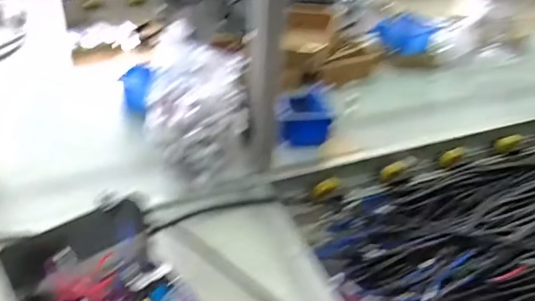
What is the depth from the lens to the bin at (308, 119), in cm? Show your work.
Opposite edges: (315, 83), (315, 146)
True size parallel to the image plane ~ 11.8 cm
Size in the image = 146 - 83 = 63 px
Focal length ~ 480 px
Distance from the camera = focal length * true size / size in the image = 480 * 11.8 / 63 = 89.9 cm
